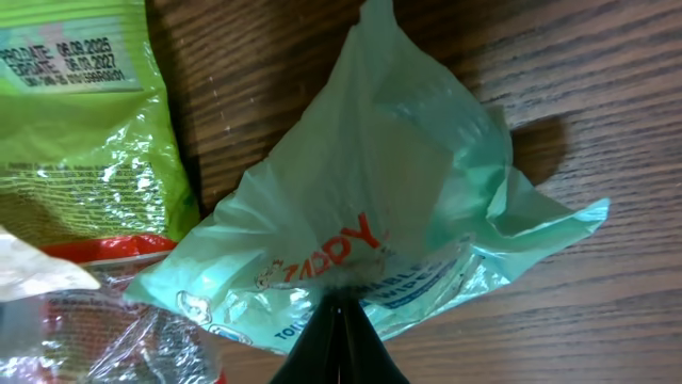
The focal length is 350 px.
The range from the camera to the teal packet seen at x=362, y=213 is 7.9 centimetres.
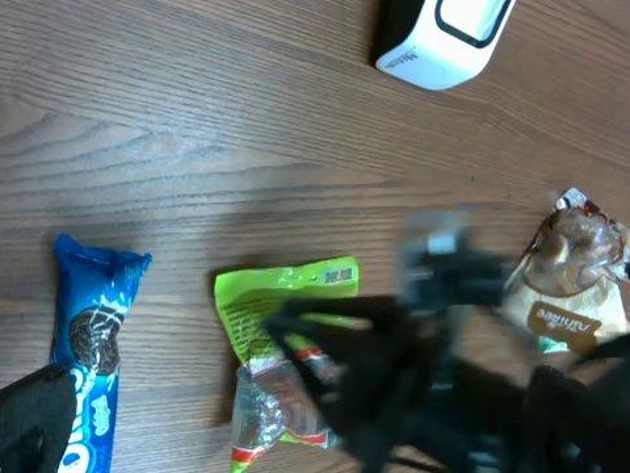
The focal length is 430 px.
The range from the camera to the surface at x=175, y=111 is 30.7 centimetres.
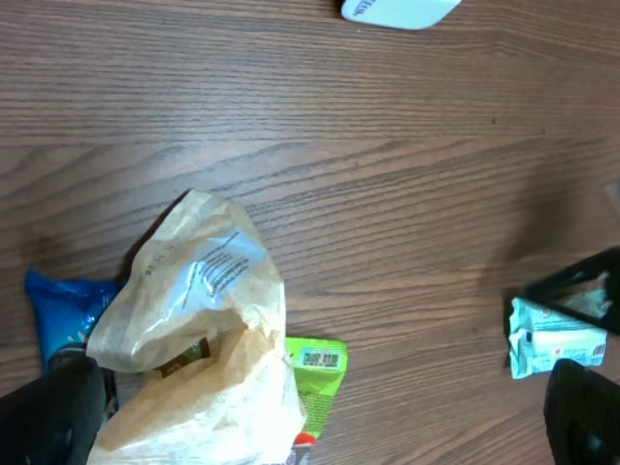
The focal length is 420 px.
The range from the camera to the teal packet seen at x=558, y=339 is 41.0 centimetres.
